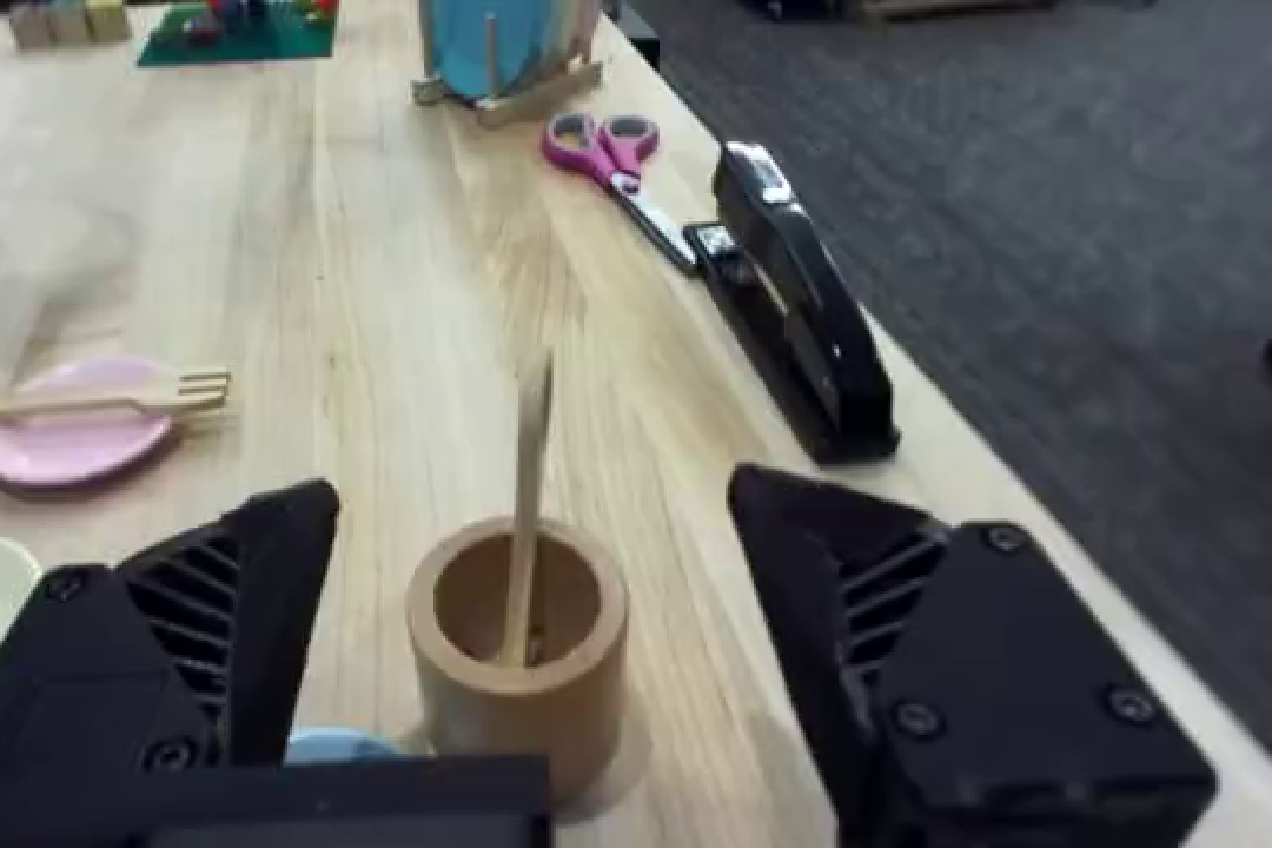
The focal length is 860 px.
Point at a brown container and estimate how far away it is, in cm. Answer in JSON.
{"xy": [542, 707], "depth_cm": 20.7}
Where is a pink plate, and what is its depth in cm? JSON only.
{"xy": [43, 448], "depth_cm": 35.1}
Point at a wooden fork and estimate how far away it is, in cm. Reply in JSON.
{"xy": [196, 392], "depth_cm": 35.9}
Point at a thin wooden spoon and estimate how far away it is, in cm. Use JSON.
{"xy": [531, 481], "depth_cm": 22.9}
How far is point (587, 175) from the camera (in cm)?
54.1
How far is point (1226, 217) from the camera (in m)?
2.16
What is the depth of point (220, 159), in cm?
57.0
